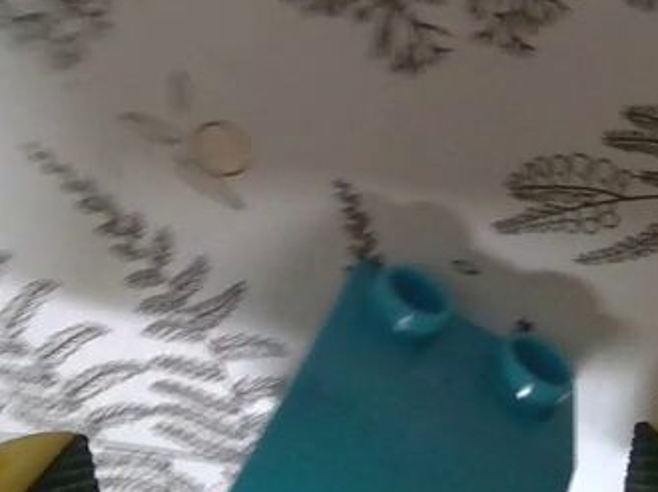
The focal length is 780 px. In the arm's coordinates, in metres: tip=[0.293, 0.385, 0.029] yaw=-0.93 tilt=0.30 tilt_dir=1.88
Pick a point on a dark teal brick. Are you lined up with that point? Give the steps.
Dark teal brick: at (397, 477)
Where the gripper would land: (362, 463)
Gap right in the picture ~ 0.007 m
Gap up in the picture ~ 0.007 m
Picture right, in the arm's axes = (cos(yaw), sin(yaw)) = (cos(-0.93), sin(-0.93)) = (0.598, -0.802)
Picture up, in the arm's axes = (-sin(yaw), cos(yaw)) = (0.802, 0.598)
Move = gap right * picture right + gap up * picture up = 0.007 * (0.598, -0.802) + 0.007 * (0.802, 0.598) = (0.010, -0.001) m
Target = tip + move = (0.293, 0.385) + (0.010, -0.001) = (0.303, 0.384) m
Distance to move = sqrt(0.010**2 + (-0.001)**2) = 0.010 m
Lined up (within 0.02 m)? 0.010 < 0.02, so yes
